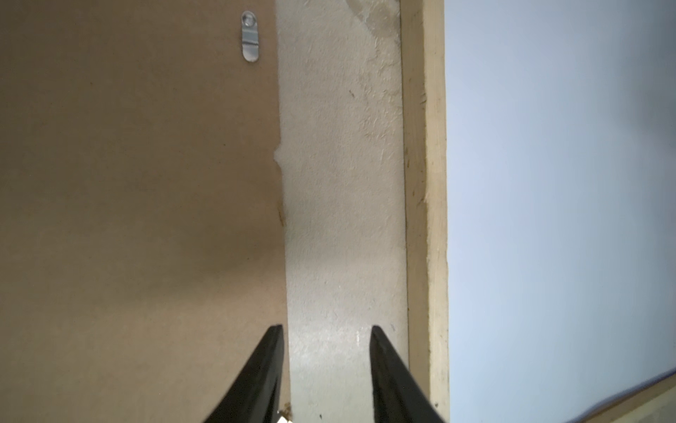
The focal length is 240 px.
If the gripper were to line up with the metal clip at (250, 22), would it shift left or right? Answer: left
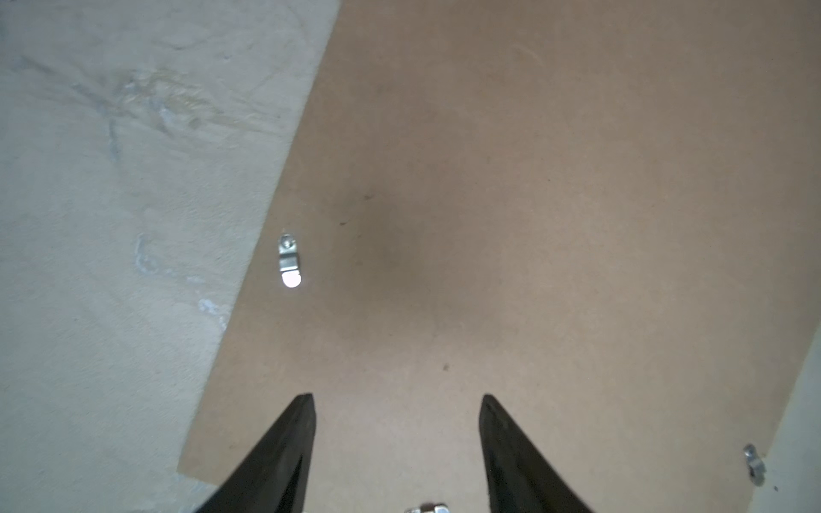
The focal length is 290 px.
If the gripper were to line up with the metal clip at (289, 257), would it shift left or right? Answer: left
